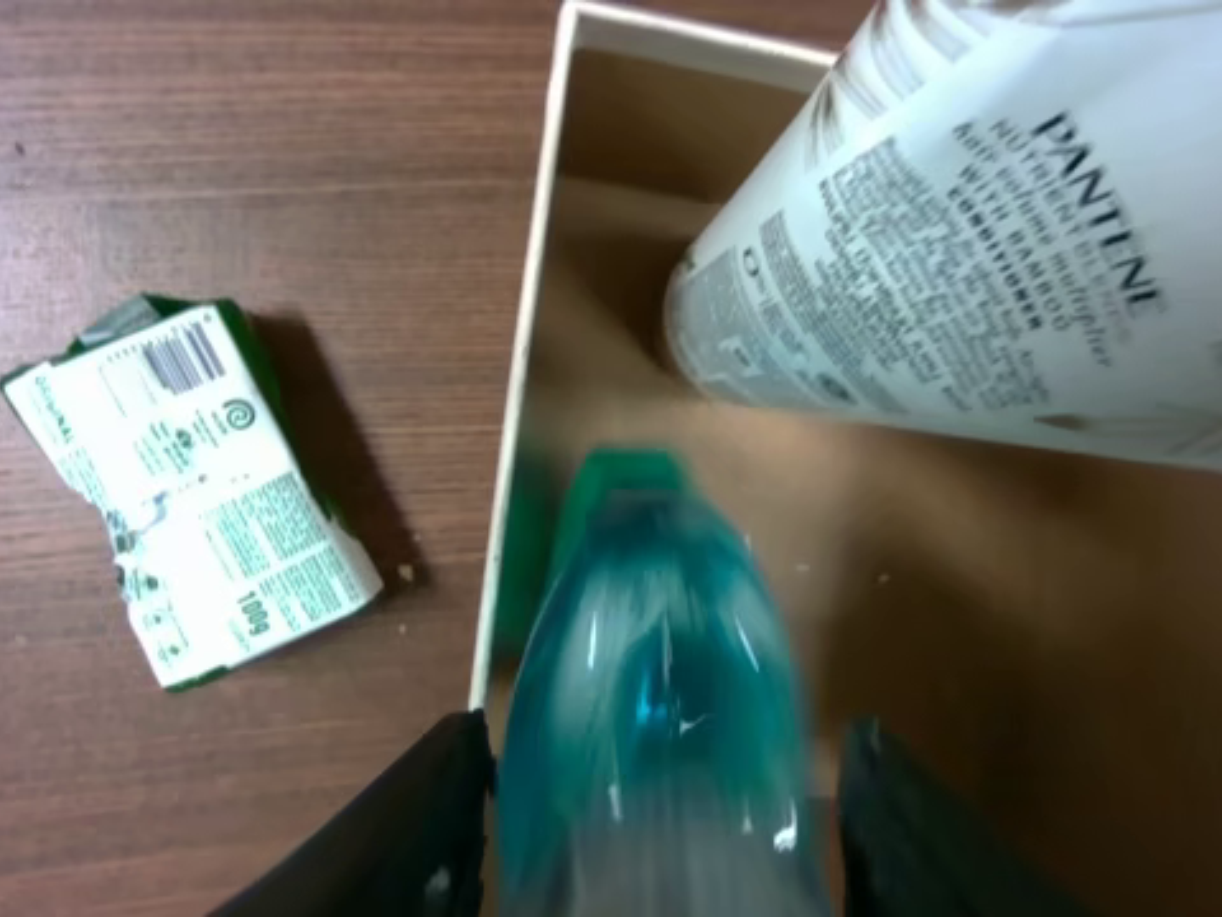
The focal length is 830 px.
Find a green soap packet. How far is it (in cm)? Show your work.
Pixel: (148, 408)
Edges: (104, 316), (280, 643)
Size in the image = √((280 − 104)² + (643 − 316)²) = 371 px
Real size ≈ 9.2 cm
Distance from the camera = focal length × real size ÷ size in the image = 830 × 9.2 ÷ 371 = 20.6 cm
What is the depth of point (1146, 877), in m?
0.222
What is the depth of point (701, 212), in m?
0.243
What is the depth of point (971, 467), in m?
0.266
